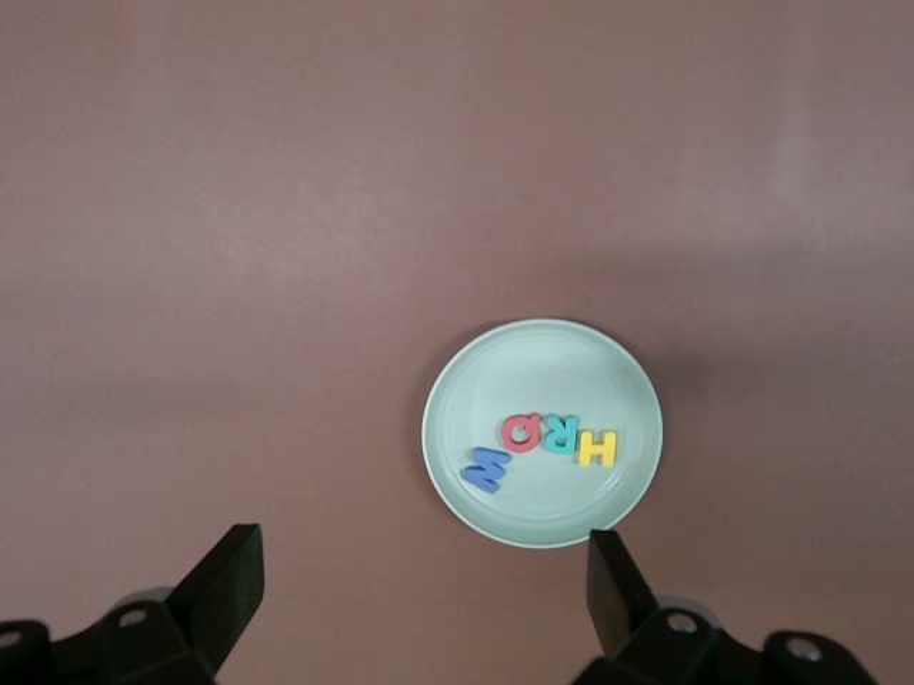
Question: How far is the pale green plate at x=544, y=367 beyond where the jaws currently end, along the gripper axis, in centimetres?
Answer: Around 31.4 cm forward.

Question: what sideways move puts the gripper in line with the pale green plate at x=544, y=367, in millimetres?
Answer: Estimate: 81 mm to the right.

